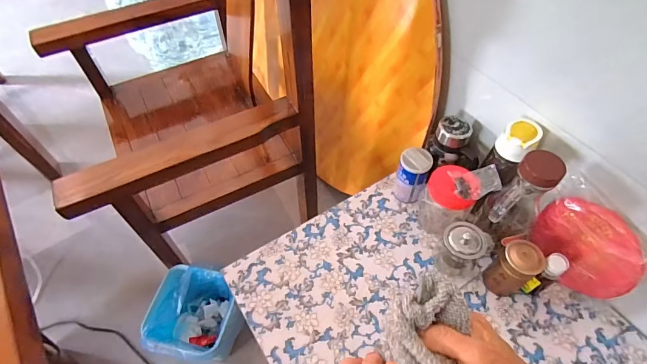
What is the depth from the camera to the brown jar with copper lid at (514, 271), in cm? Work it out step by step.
Edges: (487, 289), (538, 247)
Real size parallel to the image plane ≈ 12.1 cm
Apparent size = √((538 − 487)² + (289 − 247)²) = 66 px
Focal length ≈ 370 px
Depth = focal length × real size / apparent size = 370 × 12.1 / 66 = 67.8 cm
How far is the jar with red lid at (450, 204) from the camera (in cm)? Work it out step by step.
Edges: (440, 166), (440, 235)
Real size parallel to the image plane ≈ 14.0 cm
Apparent size = 235 − 166 = 69 px
Depth = focal length × real size / apparent size = 370 × 14.0 / 69 = 75.1 cm
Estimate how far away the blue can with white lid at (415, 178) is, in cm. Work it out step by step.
Edges: (418, 147), (405, 203)
Real size parallel to the image plane ≈ 12.3 cm
Apparent size = √((418 − 405)² + (203 − 147)²) = 57 px
Depth = focal length × real size / apparent size = 370 × 12.3 / 57 = 79.8 cm
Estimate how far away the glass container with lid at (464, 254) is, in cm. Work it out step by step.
Edges: (480, 229), (444, 274)
Real size parallel to the image plane ≈ 11.0 cm
Apparent size = √((480 − 444)² + (274 − 229)²) = 58 px
Depth = focal length × real size / apparent size = 370 × 11.0 / 58 = 70.2 cm
